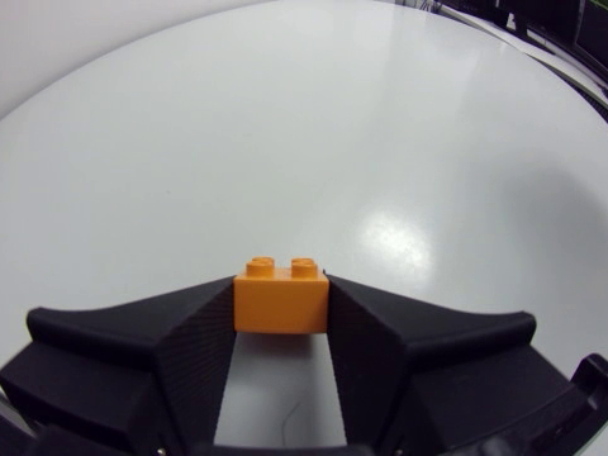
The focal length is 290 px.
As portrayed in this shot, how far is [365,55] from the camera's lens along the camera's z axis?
12.13 inches

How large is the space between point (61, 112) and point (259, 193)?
0.28 metres

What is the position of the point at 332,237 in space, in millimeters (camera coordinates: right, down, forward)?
(14, 5, 146)

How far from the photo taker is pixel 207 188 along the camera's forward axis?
0.529 feet

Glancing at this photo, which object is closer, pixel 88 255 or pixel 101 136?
pixel 88 255

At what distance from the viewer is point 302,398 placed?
0.327 feet

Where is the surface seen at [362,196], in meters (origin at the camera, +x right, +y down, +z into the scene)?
(0.034, -0.017, 0.163)

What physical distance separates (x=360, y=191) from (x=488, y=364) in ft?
0.43

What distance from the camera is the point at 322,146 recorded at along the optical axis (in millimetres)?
188

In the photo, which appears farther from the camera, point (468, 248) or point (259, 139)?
point (259, 139)

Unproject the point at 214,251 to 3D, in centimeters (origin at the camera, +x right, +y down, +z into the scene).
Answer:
(-4.4, 1.2, 13.7)

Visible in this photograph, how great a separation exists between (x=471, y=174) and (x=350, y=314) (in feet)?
0.55

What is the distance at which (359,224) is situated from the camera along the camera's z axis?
0.496ft

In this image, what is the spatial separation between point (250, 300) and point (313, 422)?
5.6cm

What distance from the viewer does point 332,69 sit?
0.27 metres

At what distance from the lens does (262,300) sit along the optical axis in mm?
96

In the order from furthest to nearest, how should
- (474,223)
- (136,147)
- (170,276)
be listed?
1. (136,147)
2. (474,223)
3. (170,276)

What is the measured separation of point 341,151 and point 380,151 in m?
0.03

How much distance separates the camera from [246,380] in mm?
102

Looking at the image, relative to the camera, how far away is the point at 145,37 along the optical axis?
14.69 inches

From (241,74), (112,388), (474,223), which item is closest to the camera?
(112,388)

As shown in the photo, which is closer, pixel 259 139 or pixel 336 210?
pixel 336 210

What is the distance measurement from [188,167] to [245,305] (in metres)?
0.11
